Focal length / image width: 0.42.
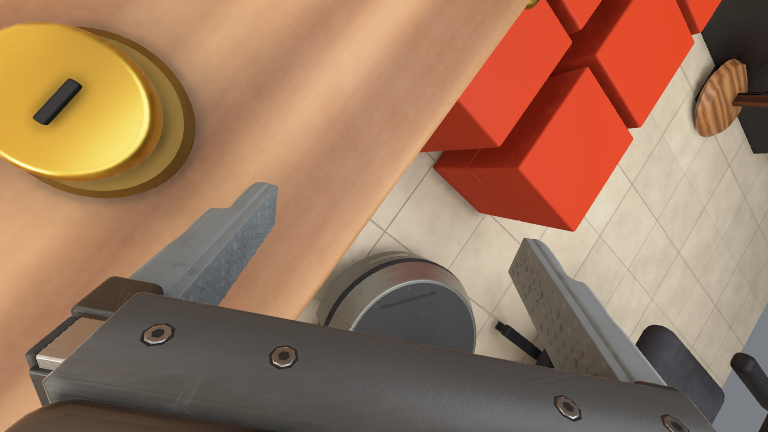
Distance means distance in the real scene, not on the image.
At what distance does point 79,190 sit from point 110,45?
0.239 feet

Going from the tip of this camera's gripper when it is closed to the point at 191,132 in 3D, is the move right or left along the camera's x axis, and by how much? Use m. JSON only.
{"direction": "left", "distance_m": 0.109}

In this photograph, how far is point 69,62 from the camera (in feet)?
0.419

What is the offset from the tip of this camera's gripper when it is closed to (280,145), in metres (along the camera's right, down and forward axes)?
(-0.069, -0.049, 0.050)

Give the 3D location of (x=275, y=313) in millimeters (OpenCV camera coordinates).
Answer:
(-70, 63, 216)

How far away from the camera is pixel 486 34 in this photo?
0.247 m

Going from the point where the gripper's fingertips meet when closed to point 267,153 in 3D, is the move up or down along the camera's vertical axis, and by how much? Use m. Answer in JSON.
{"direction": "up", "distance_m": 0.044}

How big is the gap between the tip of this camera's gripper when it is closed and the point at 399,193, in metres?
1.086

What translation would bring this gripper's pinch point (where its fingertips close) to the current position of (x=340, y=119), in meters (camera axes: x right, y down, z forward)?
(-0.035, -0.068, 0.062)

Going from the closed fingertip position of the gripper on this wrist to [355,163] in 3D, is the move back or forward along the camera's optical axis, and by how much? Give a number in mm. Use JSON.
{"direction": "forward", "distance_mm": 70}

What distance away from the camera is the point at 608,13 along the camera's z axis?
3.264 ft

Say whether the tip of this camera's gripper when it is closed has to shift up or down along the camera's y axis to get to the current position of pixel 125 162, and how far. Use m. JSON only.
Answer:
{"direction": "up", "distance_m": 0.029}

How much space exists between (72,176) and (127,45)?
2.79 inches

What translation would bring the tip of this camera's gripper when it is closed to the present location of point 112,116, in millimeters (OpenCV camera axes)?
(-116, -47, -17)

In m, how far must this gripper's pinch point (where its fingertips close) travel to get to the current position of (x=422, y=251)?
1.170

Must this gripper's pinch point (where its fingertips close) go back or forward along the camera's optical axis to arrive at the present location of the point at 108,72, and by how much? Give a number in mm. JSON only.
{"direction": "back", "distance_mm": 20}

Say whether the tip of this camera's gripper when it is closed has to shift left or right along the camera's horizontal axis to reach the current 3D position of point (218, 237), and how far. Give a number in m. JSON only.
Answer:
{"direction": "left", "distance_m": 0.057}

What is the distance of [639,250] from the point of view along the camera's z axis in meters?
1.845

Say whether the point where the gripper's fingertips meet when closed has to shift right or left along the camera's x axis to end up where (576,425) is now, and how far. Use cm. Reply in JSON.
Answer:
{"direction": "right", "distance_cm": 2.6}

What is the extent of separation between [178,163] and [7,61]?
0.068 meters
